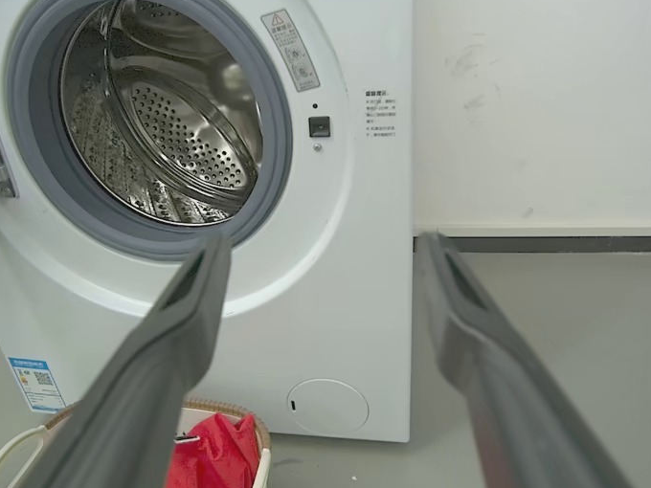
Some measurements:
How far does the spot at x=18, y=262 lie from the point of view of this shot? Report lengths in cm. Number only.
62.5
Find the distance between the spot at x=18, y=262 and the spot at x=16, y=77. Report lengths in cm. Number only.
24.6
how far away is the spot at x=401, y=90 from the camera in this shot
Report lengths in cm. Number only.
45.1
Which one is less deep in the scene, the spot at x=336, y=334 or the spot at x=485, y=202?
spot at x=336, y=334
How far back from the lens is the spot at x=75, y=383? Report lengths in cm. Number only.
72.4
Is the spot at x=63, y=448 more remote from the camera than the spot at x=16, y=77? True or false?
False.
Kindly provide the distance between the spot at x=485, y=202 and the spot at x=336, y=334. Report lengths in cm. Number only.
68.0
